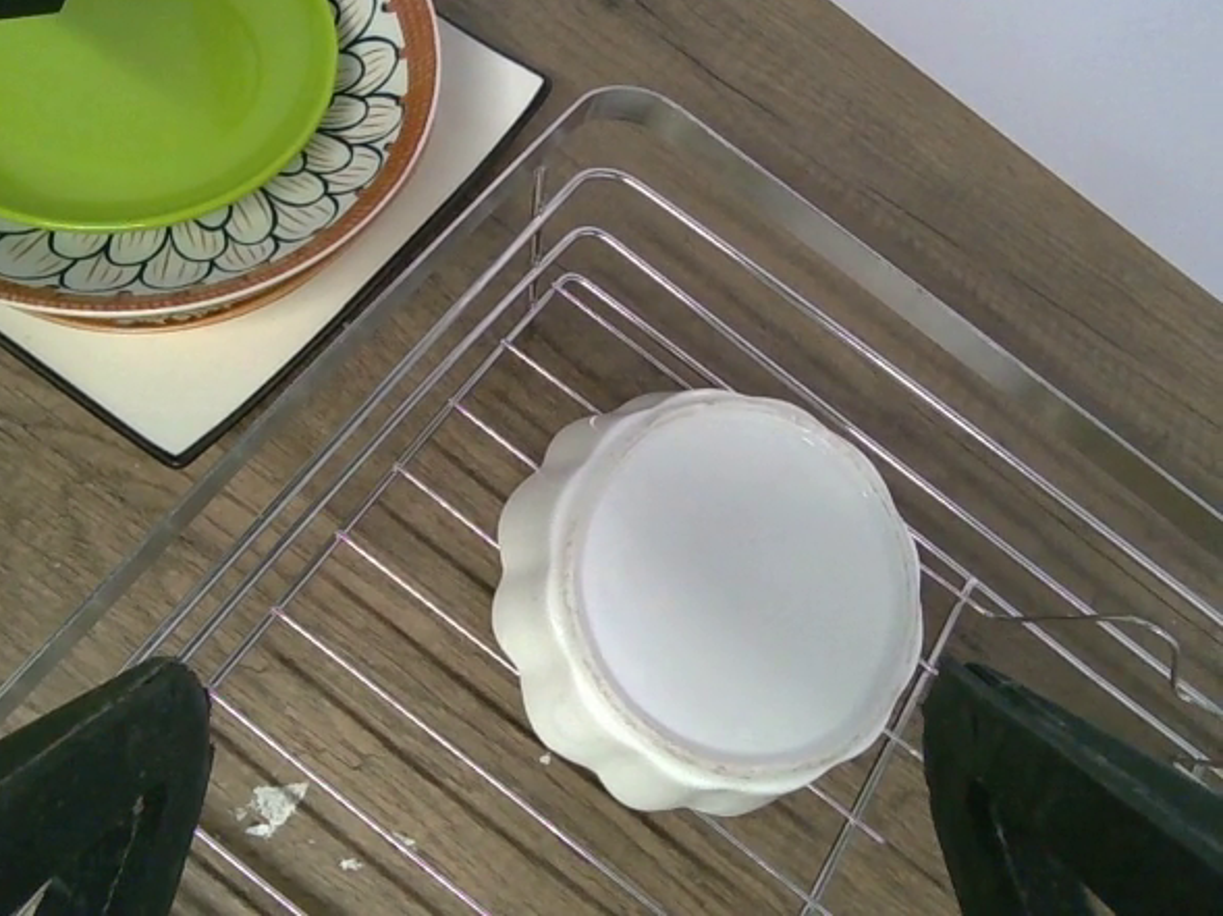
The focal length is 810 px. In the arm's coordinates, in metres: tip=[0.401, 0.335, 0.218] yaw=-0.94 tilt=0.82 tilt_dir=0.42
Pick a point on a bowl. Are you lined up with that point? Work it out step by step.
Bowl: at (727, 607)
Spot straight below the gripper: (439, 718)
Offset right in the image: about 0.075 m
Offset up in the image: about 0.030 m
Image right, in the arm's axes = (cos(yaw), sin(yaw)) = (cos(-0.94), sin(-0.94)) = (0.590, -0.808)
Image up, in the arm's axes = (-sin(yaw), cos(yaw)) = (0.808, 0.590)
Move = offset right * image right + offset up * image up = 0.075 * (0.590, -0.808) + 0.030 * (0.808, 0.590) = (0.068, -0.043) m
New position = tip + move = (0.401, 0.335) + (0.068, -0.043) = (0.469, 0.292) m
Length of the move = sqrt(0.068^2 + (-0.043)^2) = 0.080 m
Lined up (within 0.02 m)? 0.080 >= 0.02, so no
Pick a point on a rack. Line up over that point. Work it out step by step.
Rack: at (808, 229)
Spot straight below the gripper: (439, 718)
Offset right in the image: about 0.092 m
Offset up in the image: about 0.135 m
Image right, in the arm's axes = (cos(yaw), sin(yaw)) = (cos(-0.94), sin(-0.94)) = (0.590, -0.808)
Image up, in the arm's axes = (-sin(yaw), cos(yaw)) = (0.808, 0.590)
Move = offset right * image right + offset up * image up = 0.092 * (0.590, -0.808) + 0.135 * (0.808, 0.590) = (0.163, 0.005) m
New position = tip + move = (0.401, 0.335) + (0.163, 0.005) = (0.564, 0.340) m
Length of the move = sqrt(0.163^2 + 0.005^2) = 0.163 m
Lined up before moving (within 0.02 m)? 0.163 >= 0.02, so no
